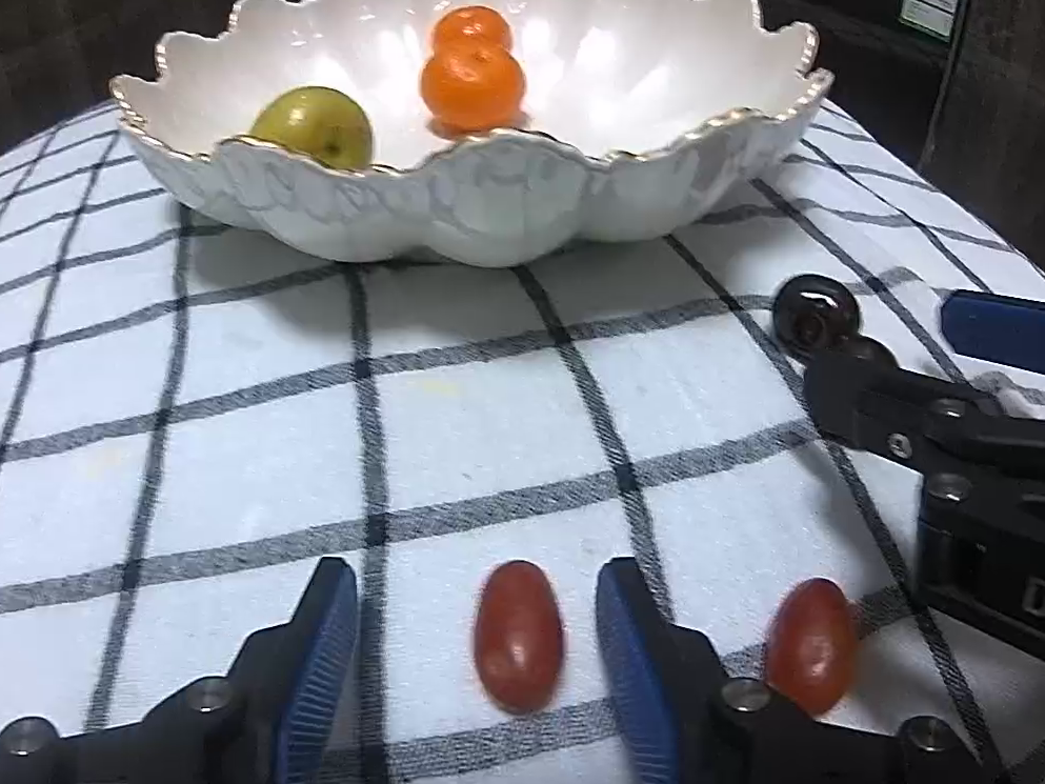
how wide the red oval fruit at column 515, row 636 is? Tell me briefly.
Close to 1.7cm.
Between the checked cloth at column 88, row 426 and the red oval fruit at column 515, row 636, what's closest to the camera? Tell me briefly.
The red oval fruit is the nearer one.
